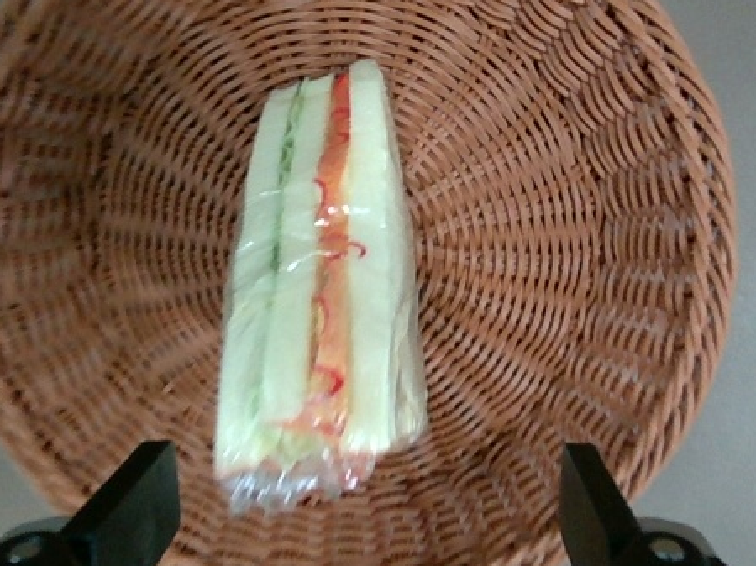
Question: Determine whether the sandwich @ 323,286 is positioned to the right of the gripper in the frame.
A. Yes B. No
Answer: B.

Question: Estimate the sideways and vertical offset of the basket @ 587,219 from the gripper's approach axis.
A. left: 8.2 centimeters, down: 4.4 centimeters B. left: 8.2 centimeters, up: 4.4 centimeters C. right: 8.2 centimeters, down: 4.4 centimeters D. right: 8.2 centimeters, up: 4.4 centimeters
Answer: D.

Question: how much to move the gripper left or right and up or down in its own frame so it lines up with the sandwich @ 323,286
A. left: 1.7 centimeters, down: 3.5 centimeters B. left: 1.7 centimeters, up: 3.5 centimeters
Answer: B.

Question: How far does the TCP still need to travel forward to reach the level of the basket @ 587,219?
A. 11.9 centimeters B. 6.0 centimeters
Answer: A.

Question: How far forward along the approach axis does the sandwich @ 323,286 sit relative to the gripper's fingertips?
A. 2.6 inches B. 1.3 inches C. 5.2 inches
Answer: B.

